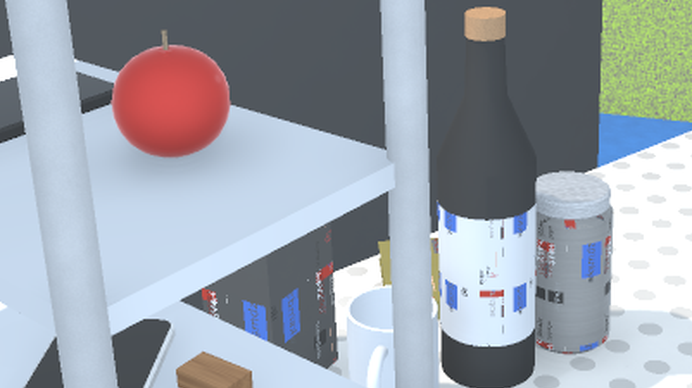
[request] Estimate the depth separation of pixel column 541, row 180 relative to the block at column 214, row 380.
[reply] 12.6in
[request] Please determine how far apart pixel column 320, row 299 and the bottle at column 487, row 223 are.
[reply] 6.2in
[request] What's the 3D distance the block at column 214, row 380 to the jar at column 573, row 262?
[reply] 15.5in
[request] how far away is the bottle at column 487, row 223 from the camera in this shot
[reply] 36.4in
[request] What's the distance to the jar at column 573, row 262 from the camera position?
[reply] 38.8in
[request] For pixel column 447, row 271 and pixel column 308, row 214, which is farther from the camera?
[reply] pixel column 447, row 271
